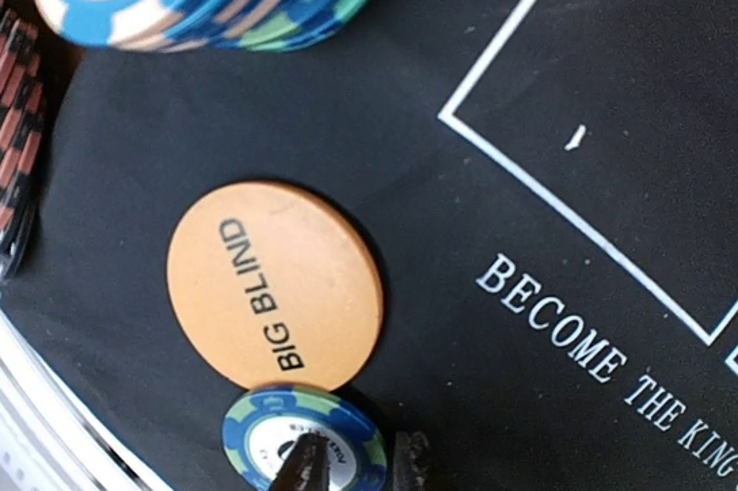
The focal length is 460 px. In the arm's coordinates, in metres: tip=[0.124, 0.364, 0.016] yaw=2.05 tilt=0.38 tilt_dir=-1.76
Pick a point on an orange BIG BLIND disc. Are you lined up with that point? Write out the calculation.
Orange BIG BLIND disc: pixel (274, 286)
Going straight down, the gripper lands at: (361, 453)
Gap right in the picture ≈ -0.017 m
Gap up in the picture ≈ 0.039 m
Picture right, in the arm's axes = (cos(yaw), sin(yaw)) = (cos(2.05), sin(2.05)) = (-0.461, 0.887)
Picture up, in the arm's axes = (-sin(yaw), cos(yaw)) = (-0.887, -0.461)
Move = gap right · picture right + gap up · picture up = -0.017 · (-0.461, 0.887) + 0.039 · (-0.887, -0.461) = (-0.027, -0.033) m
Goal = tip + move = (0.124, 0.364) + (-0.027, -0.033) = (0.097, 0.331) m
Length of the move = √((-0.027)² + (-0.033)²) = 0.043 m
Lined up (within 0.02 m)? 0.043 ≥ 0.02, so no
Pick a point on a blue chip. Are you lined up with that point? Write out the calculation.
Blue chip: pixel (269, 437)
Going straight down, the gripper lands at: (361, 453)
Gap right in the picture ≈ -0.021 m
Gap up in the picture ≈ 0.003 m
Picture right, in the arm's axes = (cos(yaw), sin(yaw)) = (cos(2.05), sin(2.05)) = (-0.461, 0.887)
Picture up, in the arm's axes = (-sin(yaw), cos(yaw)) = (-0.887, -0.461)
Move = gap right · picture right + gap up · picture up = -0.021 · (-0.461, 0.887) + 0.003 · (-0.887, -0.461) = (0.007, -0.020) m
Goal = tip + move = (0.124, 0.364) + (0.007, -0.020) = (0.131, 0.344) m
Length of the move = √(0.007² + (-0.020)²) = 0.021 m
Lined up (within 0.02 m)? 0.021 ≥ 0.02, so no
